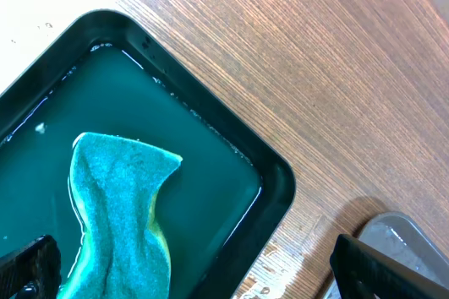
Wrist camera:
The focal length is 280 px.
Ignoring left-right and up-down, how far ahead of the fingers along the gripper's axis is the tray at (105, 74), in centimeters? approx. 13.3 centimeters
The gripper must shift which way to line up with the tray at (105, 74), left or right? left
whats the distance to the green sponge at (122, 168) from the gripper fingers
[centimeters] approx. 9.2 centimeters
